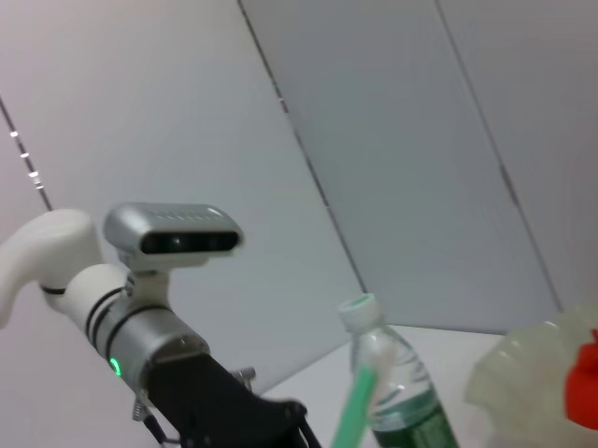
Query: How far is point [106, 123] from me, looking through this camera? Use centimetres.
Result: Approximately 84.8 centimetres.
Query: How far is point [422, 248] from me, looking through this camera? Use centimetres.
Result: Approximately 79.6 centimetres.
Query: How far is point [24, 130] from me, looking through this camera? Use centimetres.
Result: Approximately 81.0 centimetres.
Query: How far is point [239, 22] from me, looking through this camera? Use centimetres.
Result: Approximately 92.7 centimetres.
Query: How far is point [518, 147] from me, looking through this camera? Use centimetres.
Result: Approximately 58.6 centimetres.
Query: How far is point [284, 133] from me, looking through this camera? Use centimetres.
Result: Approximately 94.7 centimetres.
